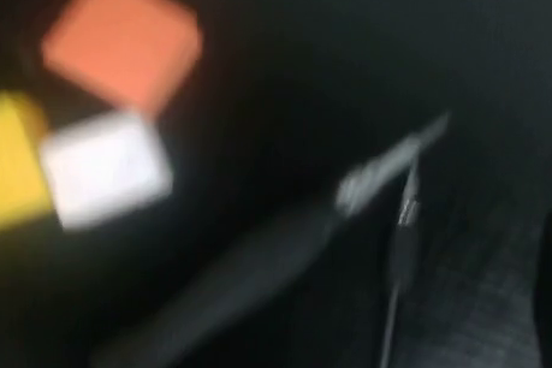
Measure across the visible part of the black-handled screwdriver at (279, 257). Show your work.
Physical size ~ 2.1 cm
Edge pixels: (258, 230), (296, 278)
Size in the image = sqrt((296 - 258)**2 + (278 - 230)**2) = 61 px
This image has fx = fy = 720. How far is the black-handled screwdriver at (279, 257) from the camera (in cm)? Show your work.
Depth = focal length * physical size / size in the image = 720 * 2.1 / 61 = 24.8 cm
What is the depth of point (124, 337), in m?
0.234
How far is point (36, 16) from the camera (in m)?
0.243
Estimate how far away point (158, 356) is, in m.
0.228
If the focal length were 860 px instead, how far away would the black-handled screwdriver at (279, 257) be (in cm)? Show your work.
Depth = focal length * physical size / size in the image = 860 * 2.1 / 61 = 29.6 cm
